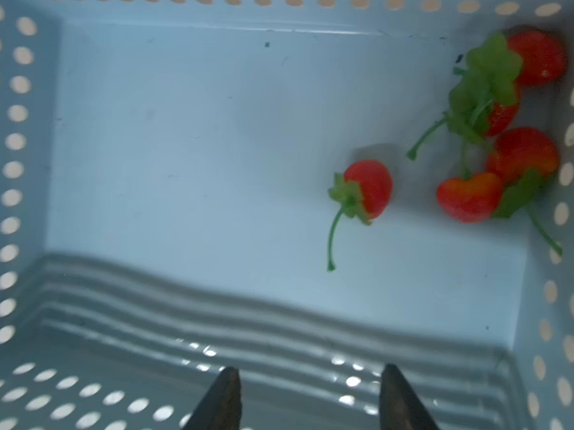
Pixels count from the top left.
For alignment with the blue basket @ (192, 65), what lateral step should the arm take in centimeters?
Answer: 6.2 to the left
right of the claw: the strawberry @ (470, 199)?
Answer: Yes.
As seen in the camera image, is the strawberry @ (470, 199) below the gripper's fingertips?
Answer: No.
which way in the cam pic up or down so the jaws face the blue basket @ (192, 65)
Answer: up
